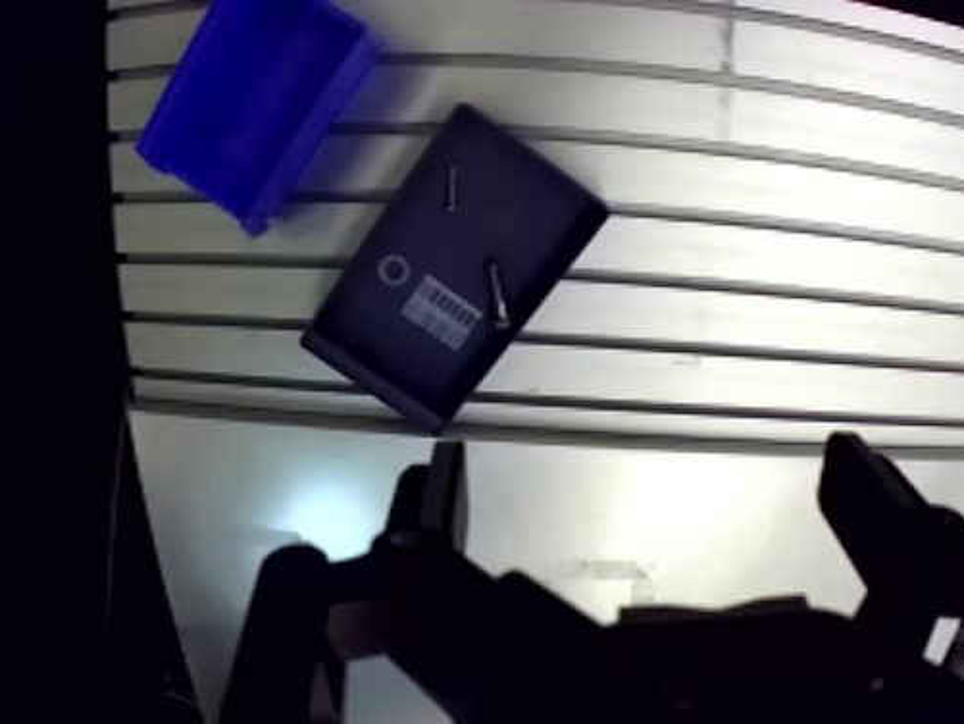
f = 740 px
What distance is there between the longer bolt at pixel column 497, row 291 and the bench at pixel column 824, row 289? Measure in m. Leave out the unit.
0.247
Does the dark tray surpass 0.26 metres in width?
No
Longest side of the dark tray — how long? Measure in m. Leave out the unit.
0.209
Length of the straight line joining the white label at pixel column 445, row 309 and the blue bin at pixel column 264, row 89? Measure in m. Leave out the unit.
0.212
